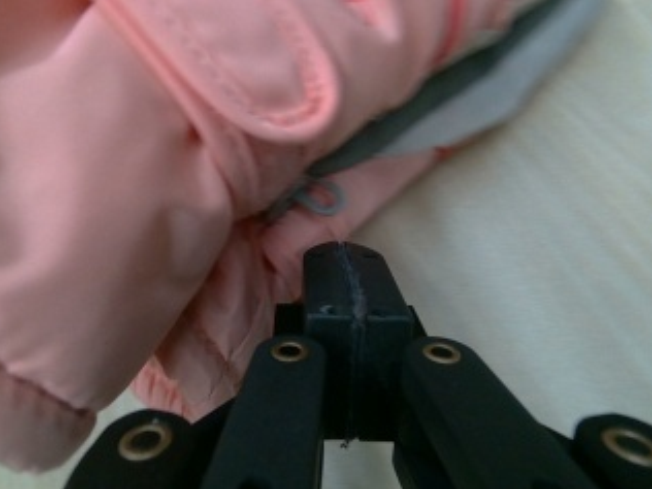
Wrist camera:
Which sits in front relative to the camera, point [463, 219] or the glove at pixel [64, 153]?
glove at pixel [64, 153]

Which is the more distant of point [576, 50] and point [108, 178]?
point [576, 50]

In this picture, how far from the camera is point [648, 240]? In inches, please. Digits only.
5.0

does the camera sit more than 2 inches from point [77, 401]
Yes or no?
yes

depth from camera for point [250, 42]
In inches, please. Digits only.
3.2

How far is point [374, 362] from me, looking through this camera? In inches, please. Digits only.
3.0

